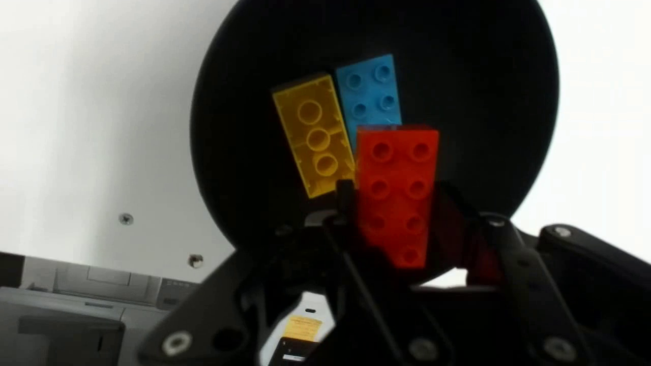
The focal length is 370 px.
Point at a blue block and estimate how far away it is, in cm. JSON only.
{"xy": [368, 87], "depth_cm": 19.3}
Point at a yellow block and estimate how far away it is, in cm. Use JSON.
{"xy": [315, 137], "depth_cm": 20.4}
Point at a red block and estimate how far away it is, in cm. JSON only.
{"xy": [396, 188], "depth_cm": 15.5}
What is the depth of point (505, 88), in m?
0.20
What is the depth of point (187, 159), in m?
0.22
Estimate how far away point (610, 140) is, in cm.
27.5
